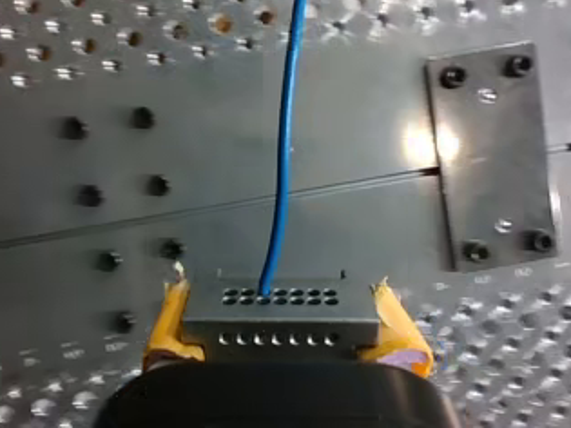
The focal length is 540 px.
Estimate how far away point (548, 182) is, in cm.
25.6
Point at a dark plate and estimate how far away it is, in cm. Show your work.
Location: (493, 156)
Opposite edges: (477, 50), (507, 264)
Size in pixels = √((507 − 477)² + (264 − 50)²) = 216 px
Actual size ≈ 10.0 cm
Distance from the camera = focal length × actual size ÷ size in pixels = 540 × 10.0 ÷ 216 = 25.0 cm
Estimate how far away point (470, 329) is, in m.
0.268
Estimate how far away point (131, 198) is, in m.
0.250
